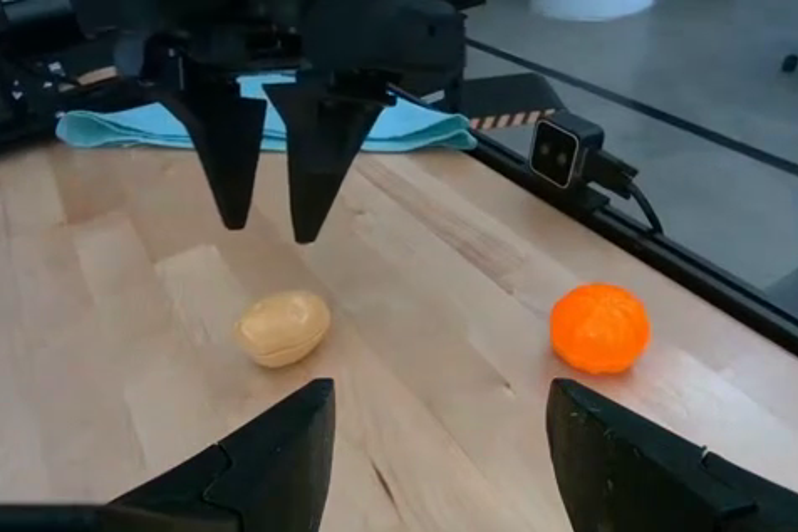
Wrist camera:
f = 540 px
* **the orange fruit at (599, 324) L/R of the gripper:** right
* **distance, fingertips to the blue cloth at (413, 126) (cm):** 44
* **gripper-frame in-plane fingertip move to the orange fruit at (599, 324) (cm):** 10 right, 5 down
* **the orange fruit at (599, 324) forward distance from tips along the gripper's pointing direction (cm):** 17
